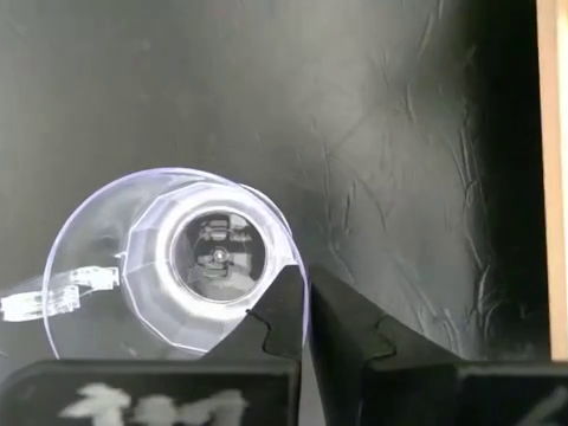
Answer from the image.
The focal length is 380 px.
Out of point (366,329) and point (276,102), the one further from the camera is point (276,102).
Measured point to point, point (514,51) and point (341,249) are 11.5 centimetres apart.
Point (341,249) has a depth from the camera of 18.4 centimetres.
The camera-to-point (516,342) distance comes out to 18.3 centimetres.
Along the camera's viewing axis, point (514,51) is 17.1 centimetres out.
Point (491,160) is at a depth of 17.6 centimetres.
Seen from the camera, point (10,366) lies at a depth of 20.4 centimetres.
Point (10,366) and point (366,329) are 22.5 centimetres apart.
